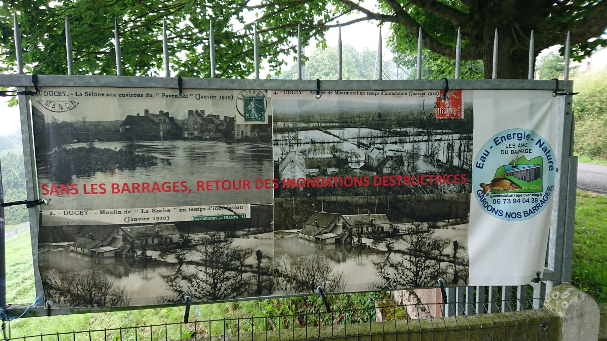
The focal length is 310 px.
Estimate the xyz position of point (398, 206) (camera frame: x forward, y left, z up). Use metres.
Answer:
(2.39, -0.74, -0.28)

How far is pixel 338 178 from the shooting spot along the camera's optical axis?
2.33m

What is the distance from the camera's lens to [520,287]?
8.95 ft

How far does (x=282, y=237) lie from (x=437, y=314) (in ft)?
9.64

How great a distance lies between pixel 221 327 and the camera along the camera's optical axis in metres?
5.78

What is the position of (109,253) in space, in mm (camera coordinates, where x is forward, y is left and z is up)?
(2188, 1373, -591)

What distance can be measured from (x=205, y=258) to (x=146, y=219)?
50 centimetres

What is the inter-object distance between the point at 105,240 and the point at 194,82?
50.0 inches

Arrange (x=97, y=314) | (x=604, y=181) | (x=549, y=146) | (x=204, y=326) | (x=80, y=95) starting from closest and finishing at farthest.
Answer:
(x=80, y=95) < (x=549, y=146) < (x=204, y=326) < (x=97, y=314) < (x=604, y=181)

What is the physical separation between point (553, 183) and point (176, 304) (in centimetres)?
310

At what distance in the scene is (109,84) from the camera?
207cm

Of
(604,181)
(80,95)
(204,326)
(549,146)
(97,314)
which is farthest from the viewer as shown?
(604,181)

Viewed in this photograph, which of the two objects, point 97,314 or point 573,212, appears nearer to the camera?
point 573,212

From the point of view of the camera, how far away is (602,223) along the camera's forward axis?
7.52 meters

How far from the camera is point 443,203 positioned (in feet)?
7.99

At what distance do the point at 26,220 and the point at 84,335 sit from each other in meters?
5.26

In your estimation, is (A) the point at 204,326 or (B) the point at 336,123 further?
(A) the point at 204,326

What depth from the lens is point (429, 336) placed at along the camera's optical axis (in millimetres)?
2350

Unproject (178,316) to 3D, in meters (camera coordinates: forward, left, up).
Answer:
(6.71, 2.71, -3.17)

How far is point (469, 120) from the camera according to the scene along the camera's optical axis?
7.88ft

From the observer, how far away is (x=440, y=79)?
241 cm

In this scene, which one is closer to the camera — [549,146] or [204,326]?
[549,146]

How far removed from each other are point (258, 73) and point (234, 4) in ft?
9.61
